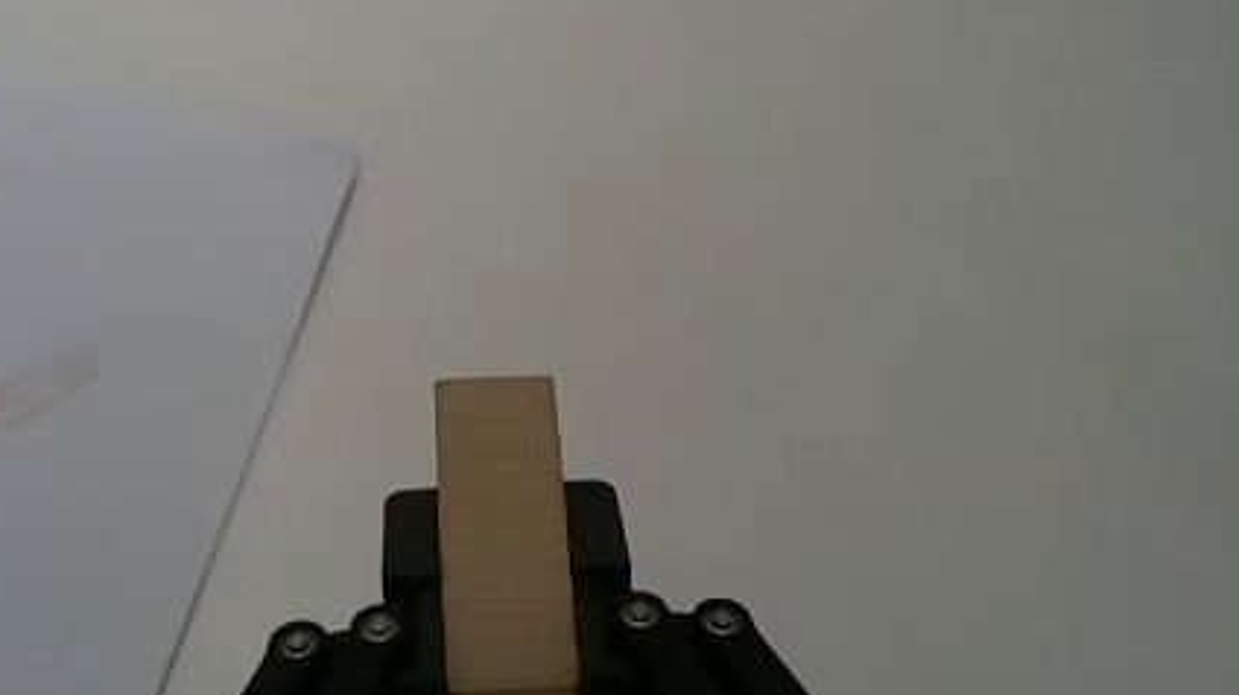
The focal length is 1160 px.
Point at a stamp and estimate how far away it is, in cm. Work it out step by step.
Pixel: (501, 547)
Edges: (438, 559), (567, 552)
Size in pixels = sqrt((567 - 438)^2 + (559 - 552)^2) = 129 px
Physical size: about 1.8 cm
Distance from the camera = focal length * physical size / size in pixels = 1160 * 1.8 / 129 = 16.2 cm
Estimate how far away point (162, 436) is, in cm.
25.6
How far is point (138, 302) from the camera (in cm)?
27.5
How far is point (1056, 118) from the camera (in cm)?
31.7
